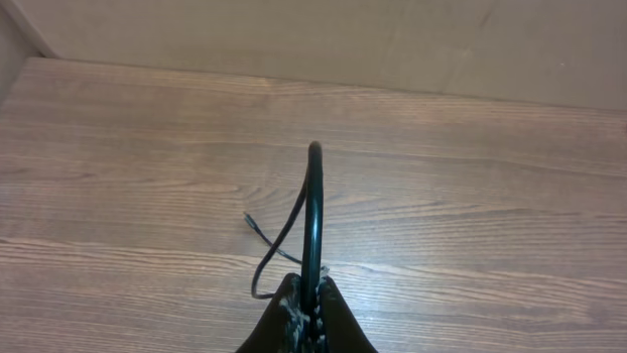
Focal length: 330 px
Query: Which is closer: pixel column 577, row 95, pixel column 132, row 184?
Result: Pixel column 132, row 184.
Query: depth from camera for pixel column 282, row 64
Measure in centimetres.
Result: About 66.9 cm.
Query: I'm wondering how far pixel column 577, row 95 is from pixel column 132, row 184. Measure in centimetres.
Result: About 91.6 cm.
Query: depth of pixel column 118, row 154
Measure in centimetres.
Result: About 59.7 cm.
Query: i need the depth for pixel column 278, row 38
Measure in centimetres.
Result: About 61.4 cm.
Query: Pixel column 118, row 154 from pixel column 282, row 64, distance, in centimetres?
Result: About 35.8 cm.
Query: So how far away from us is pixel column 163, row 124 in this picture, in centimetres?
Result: About 63.2 cm.
